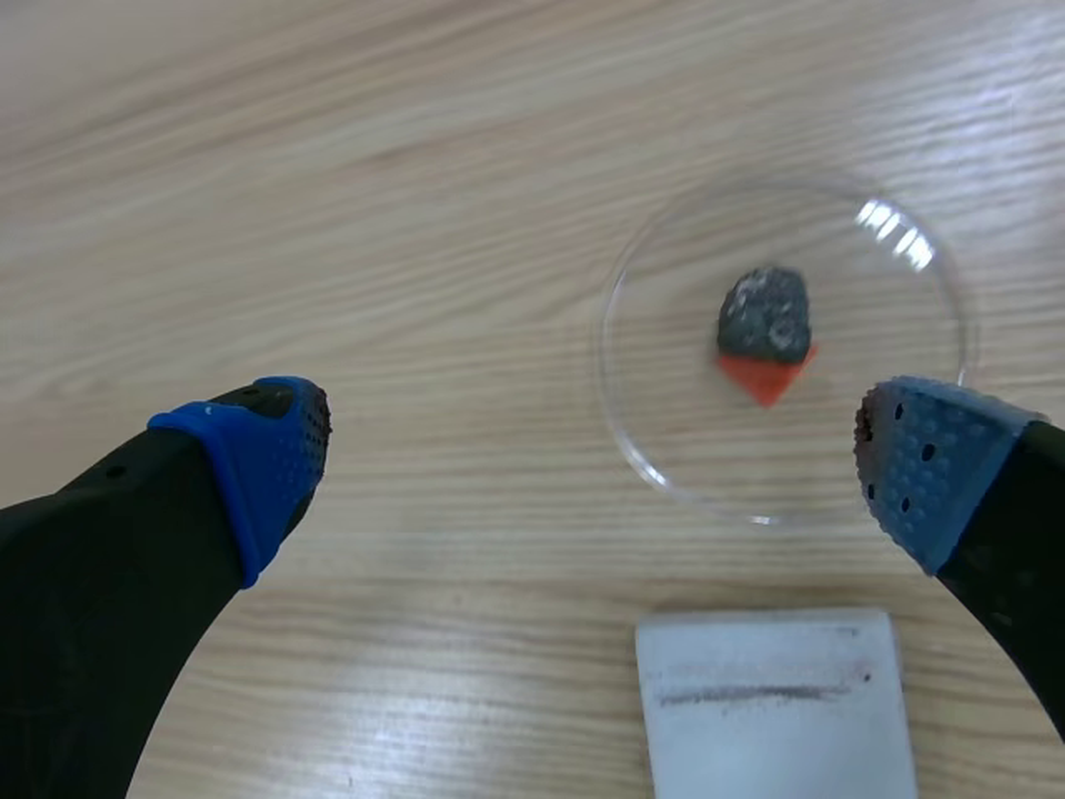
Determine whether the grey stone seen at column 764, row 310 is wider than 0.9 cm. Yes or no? Yes.
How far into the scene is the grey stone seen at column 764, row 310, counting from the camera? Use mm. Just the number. 156
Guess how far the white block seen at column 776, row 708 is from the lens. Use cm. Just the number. 15.8
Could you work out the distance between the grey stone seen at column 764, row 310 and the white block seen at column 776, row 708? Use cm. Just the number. 9.6
